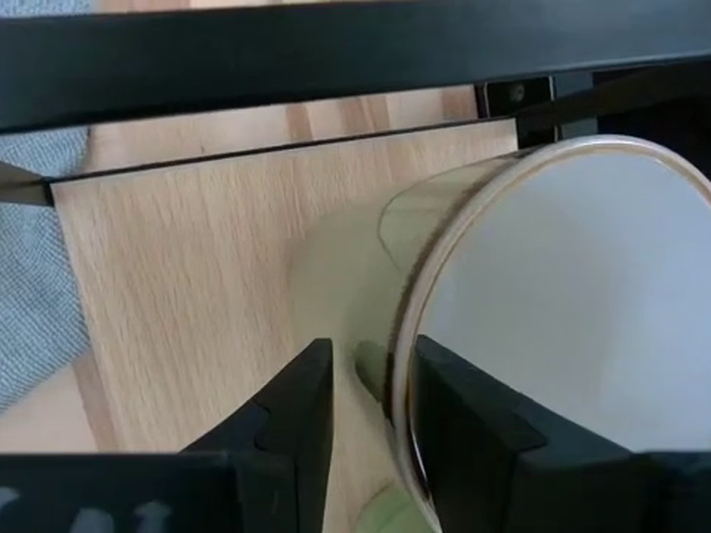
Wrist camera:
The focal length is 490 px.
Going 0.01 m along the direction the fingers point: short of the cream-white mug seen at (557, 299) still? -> yes
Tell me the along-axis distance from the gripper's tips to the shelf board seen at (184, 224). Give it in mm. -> 85 mm
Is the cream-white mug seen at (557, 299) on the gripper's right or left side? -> right
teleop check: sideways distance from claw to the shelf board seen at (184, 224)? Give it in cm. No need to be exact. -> 6 cm left
